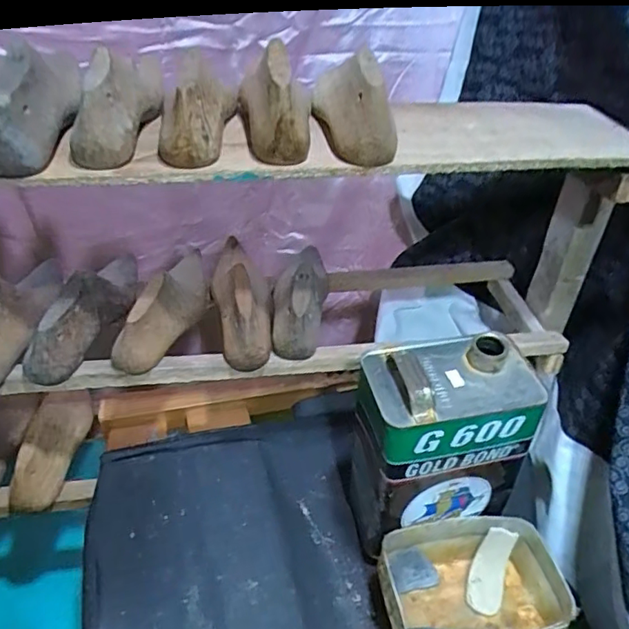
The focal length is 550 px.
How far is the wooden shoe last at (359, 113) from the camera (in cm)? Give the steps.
Endpoints: (360, 48), (389, 163)
True span: about 11.6 cm
Span in the image = sqrt((389 - 360)^2 + (163 - 48)^2) = 119 px
Distance = focal length * true span / span in the image = 550 * 11.6 / 119 = 53.6 cm
